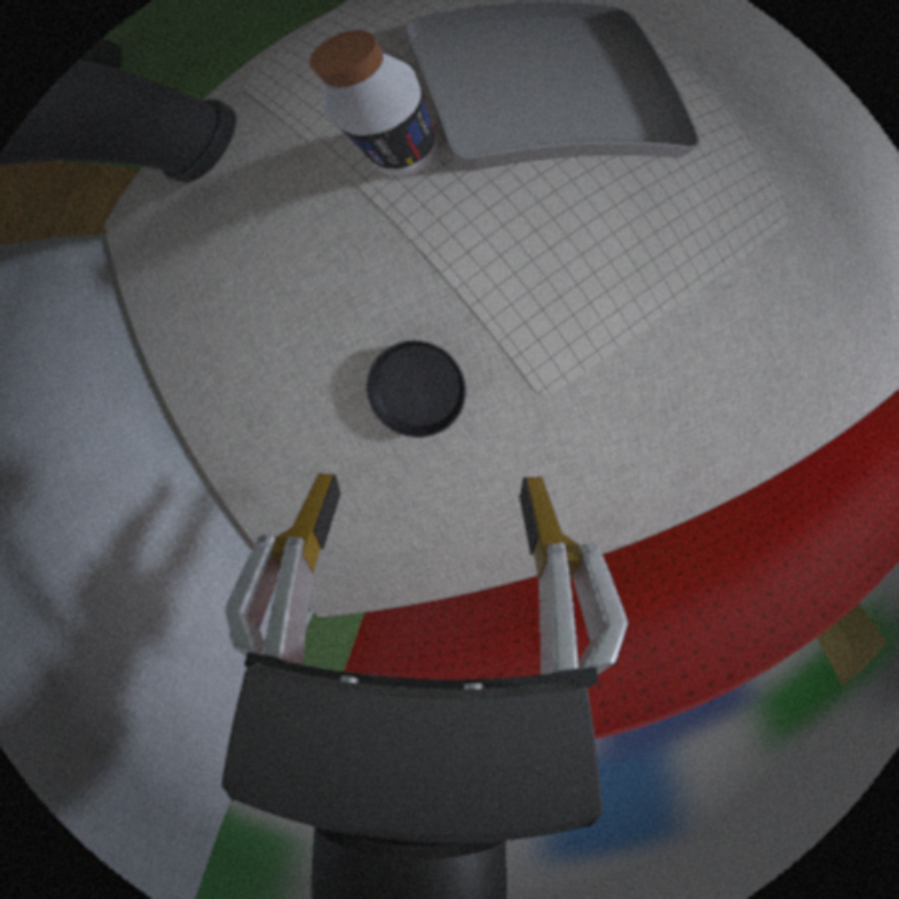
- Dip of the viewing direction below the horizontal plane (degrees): 64°
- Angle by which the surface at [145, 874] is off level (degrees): 90°
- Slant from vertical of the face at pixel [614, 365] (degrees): 89°
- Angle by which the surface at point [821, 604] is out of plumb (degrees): 0°
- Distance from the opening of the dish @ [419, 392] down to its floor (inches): 0.4 inches
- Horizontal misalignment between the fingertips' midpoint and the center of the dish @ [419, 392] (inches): 1.3 inches
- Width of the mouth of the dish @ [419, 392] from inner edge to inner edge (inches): 2.8 inches
